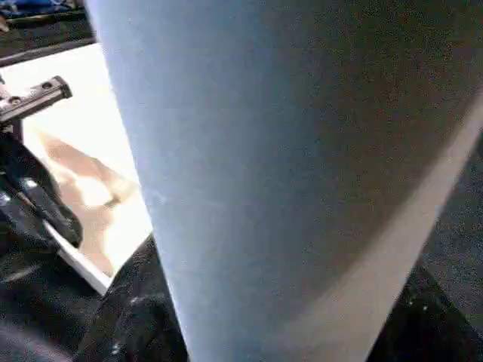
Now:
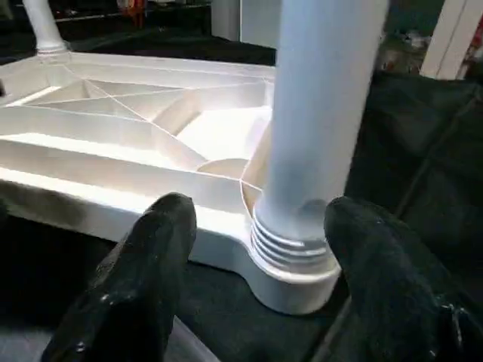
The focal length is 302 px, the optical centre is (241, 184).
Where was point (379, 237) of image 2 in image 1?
on the gripper
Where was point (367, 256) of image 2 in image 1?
on the gripper
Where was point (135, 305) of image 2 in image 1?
on the gripper
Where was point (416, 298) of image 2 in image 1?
on the gripper
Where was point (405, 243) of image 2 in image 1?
on the gripper
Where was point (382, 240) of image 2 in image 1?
on the gripper
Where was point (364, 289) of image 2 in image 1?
on the gripper
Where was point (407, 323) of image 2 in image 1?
on the gripper
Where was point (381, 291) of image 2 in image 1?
on the gripper
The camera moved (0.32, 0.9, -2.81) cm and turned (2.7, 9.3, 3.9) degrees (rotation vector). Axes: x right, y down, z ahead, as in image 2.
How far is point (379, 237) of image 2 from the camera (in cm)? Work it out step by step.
Match in image 1: it moves with the camera, so can't triangulate
Depth ≈ 7.5 cm
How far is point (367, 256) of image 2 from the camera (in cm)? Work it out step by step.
Match in image 1: it moves with the camera, so can't triangulate
Depth ≈ 7.6 cm
